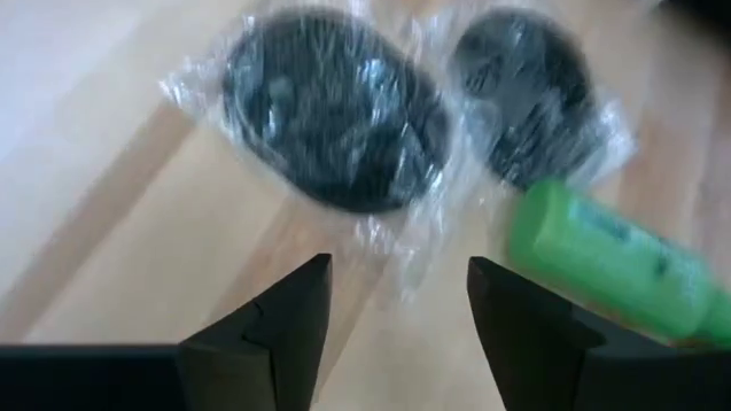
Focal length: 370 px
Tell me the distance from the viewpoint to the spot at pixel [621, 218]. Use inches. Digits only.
5.9

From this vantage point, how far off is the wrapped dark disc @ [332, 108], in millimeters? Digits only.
146

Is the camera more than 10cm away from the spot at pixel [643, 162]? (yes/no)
Yes

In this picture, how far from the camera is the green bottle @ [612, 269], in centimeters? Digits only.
14.2

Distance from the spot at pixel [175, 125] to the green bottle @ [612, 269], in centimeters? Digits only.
18.0

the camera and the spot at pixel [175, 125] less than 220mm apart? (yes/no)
Yes

